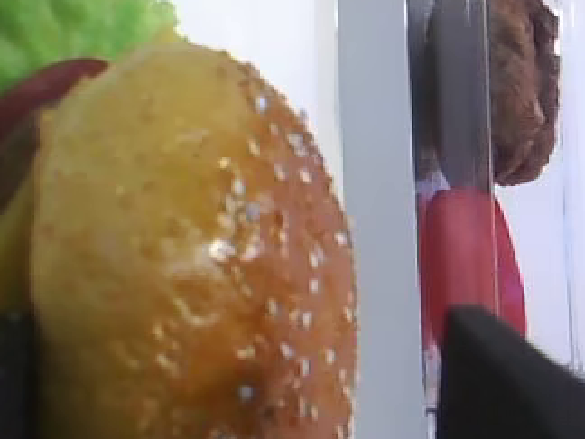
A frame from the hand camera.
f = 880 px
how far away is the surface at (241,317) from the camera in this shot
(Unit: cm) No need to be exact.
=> 11 cm
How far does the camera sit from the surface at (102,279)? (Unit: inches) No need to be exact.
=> 4 in
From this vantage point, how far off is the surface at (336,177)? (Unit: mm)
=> 319 mm
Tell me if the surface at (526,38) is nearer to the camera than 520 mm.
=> yes
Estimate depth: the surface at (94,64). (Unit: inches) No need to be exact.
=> 6 in
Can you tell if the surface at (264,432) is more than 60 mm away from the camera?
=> yes
